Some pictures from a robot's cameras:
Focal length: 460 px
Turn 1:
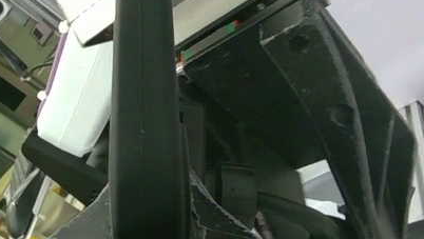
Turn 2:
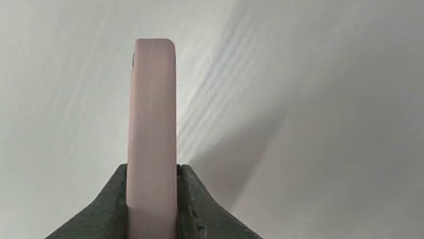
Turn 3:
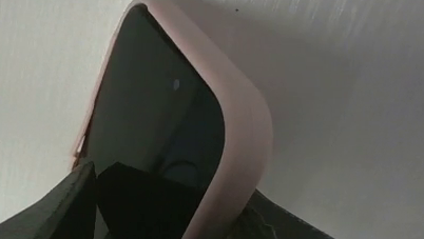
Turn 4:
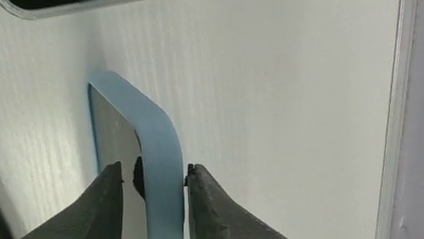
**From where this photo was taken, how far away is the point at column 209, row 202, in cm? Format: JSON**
{"result_cm": 10.7}

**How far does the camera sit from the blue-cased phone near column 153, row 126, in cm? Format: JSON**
{"result_cm": 13.2}

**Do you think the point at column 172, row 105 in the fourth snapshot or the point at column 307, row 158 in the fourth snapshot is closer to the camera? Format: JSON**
{"result": "point at column 172, row 105 in the fourth snapshot"}

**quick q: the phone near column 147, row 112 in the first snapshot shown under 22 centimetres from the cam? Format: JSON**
{"result": true}

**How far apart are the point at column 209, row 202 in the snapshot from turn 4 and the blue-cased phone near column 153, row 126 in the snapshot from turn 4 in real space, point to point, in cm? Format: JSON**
{"result_cm": 3.5}

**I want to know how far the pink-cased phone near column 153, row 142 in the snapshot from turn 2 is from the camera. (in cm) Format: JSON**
{"result_cm": 10.9}

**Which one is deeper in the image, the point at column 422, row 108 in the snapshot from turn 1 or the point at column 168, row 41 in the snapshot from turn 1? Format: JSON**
{"result": "point at column 422, row 108 in the snapshot from turn 1"}

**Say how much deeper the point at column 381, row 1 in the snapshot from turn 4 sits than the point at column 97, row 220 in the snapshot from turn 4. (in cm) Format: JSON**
{"result_cm": 15.6}

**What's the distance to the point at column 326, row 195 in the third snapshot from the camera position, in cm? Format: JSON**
{"result_cm": 14.9}

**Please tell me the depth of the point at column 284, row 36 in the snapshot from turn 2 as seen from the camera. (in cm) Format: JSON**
{"result_cm": 24.4}

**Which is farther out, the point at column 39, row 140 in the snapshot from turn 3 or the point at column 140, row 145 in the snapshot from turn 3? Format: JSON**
{"result": "point at column 39, row 140 in the snapshot from turn 3"}

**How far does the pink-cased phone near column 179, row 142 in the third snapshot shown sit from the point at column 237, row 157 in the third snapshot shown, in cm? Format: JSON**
{"result_cm": 1.9}

